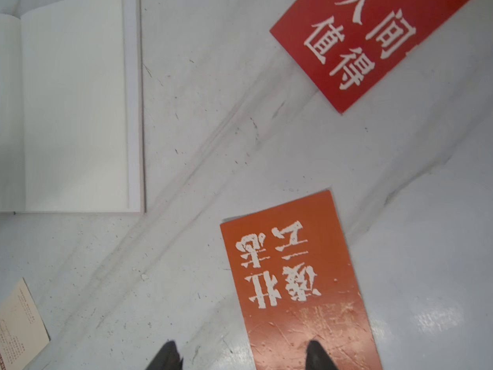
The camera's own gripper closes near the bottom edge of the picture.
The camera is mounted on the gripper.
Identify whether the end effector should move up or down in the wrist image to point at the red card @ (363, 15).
It's up.
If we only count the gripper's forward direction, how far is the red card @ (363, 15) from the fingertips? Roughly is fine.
Roughly 18 centimetres.
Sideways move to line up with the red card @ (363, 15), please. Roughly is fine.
Estimate: 9 centimetres to the right.
